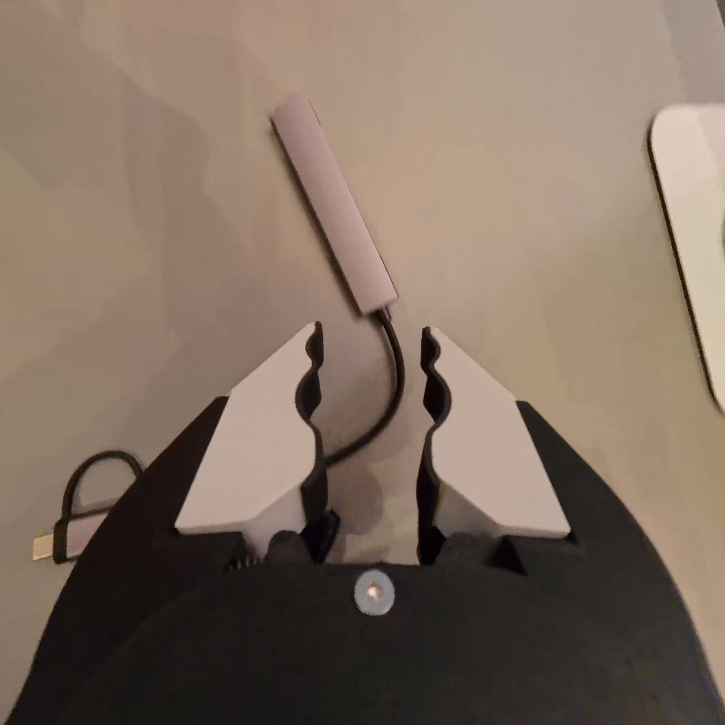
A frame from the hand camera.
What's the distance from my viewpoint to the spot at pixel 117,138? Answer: 6 in.
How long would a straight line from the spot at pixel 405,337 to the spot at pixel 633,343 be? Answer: 6 in.
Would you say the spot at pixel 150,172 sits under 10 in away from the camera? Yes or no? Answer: Yes.
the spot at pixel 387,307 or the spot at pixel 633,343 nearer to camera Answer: The spot at pixel 387,307.
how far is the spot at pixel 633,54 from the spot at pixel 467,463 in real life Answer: 13 in.
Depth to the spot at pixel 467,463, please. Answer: 3 in.
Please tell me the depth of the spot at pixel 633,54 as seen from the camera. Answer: 9 in.
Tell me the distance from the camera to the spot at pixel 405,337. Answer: 7 in.
